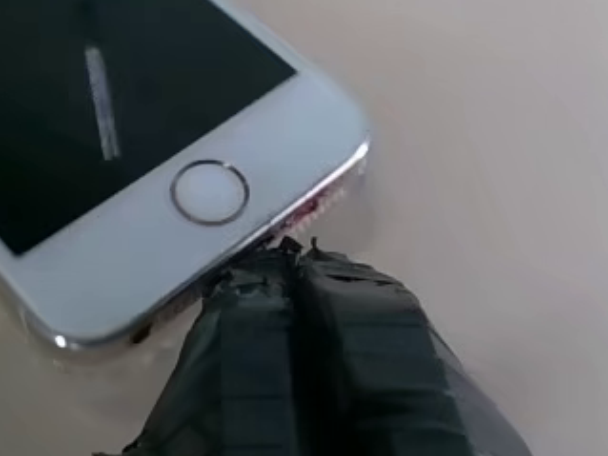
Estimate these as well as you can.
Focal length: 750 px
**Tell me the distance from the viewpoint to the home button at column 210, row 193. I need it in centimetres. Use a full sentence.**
Relative to the camera, the home button at column 210, row 193 sits at a depth of 10.4 centimetres.

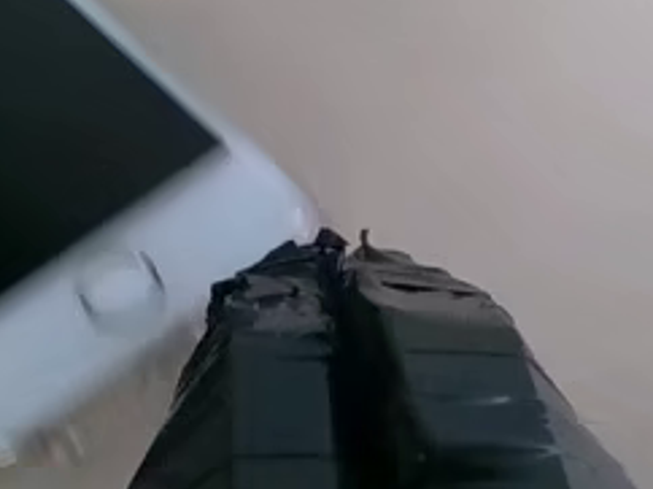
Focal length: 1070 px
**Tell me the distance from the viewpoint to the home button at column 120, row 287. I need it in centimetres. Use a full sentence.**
Relative to the camera, the home button at column 120, row 287 sits at a depth of 12.9 centimetres.

